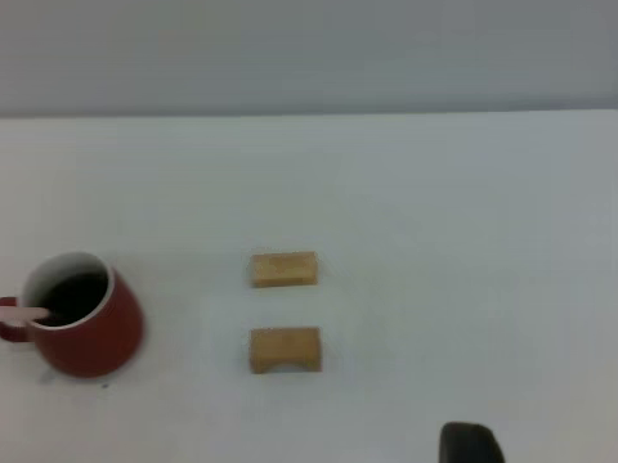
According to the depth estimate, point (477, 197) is 77.2 cm from the camera.
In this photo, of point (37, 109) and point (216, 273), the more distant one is point (37, 109).
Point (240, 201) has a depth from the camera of 78.3 cm.
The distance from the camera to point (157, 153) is 82.3 cm.
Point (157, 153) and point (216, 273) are 16.5 cm apart.
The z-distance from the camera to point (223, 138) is 83.2 cm.
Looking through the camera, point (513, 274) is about 71.8 cm away.
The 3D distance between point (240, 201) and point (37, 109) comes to 24.9 cm.
